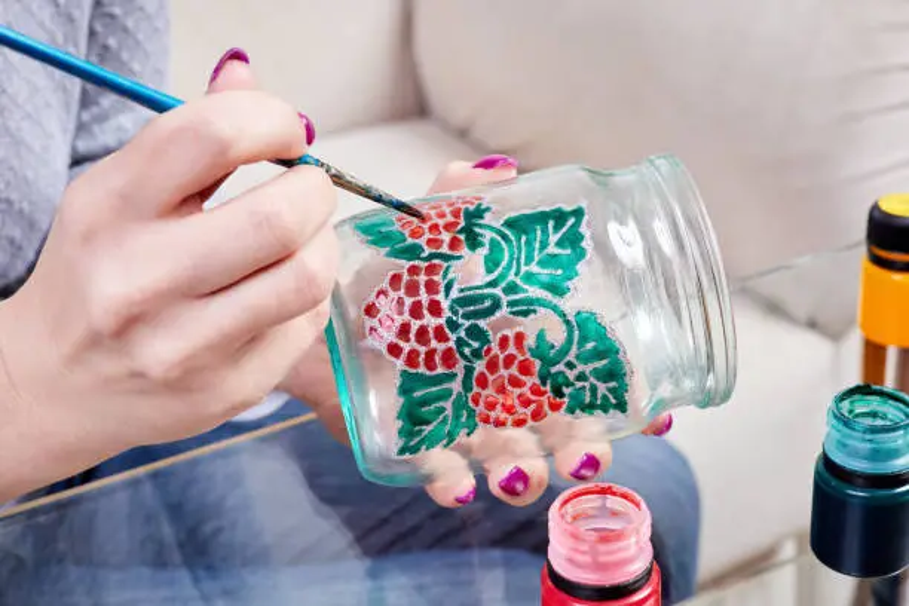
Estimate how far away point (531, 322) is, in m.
0.56
